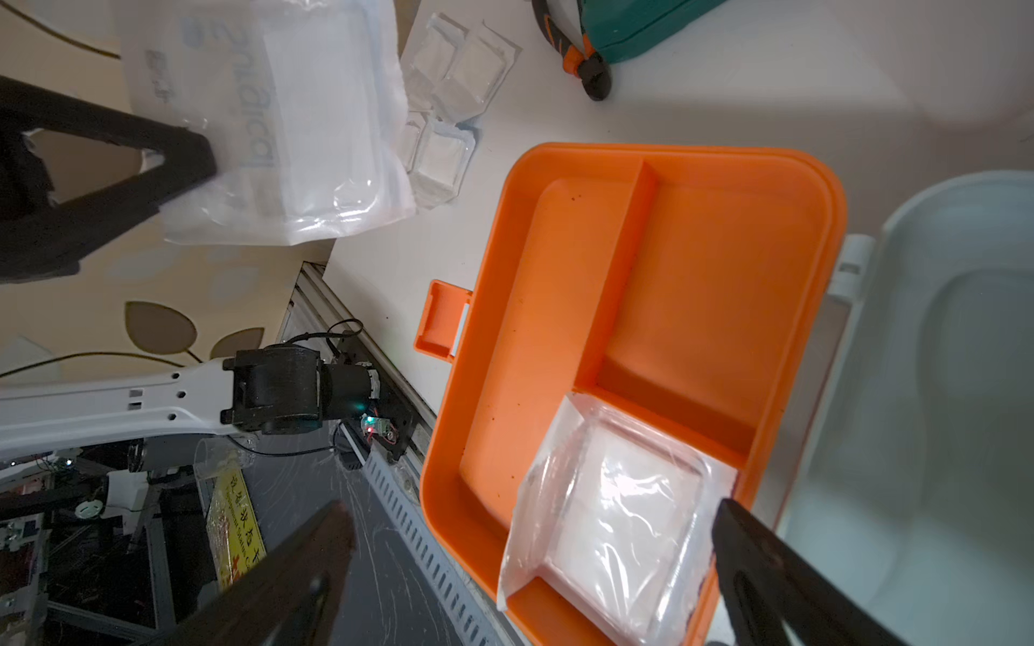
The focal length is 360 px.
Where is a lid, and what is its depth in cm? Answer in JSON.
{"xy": [910, 514], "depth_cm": 12.7}
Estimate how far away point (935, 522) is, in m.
0.125
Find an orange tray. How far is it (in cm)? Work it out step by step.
Location: (662, 254)
Edge pixels: (452, 369), (793, 377)
Size in pixels = √((793 - 452)² + (377 - 369)²) = 341 px
Actual size ≈ 16.7 cm
Distance = focal length × actual size / size in pixels = 360 × 16.7 / 341 = 17.6 cm
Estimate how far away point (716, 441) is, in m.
0.156
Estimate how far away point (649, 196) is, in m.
0.179
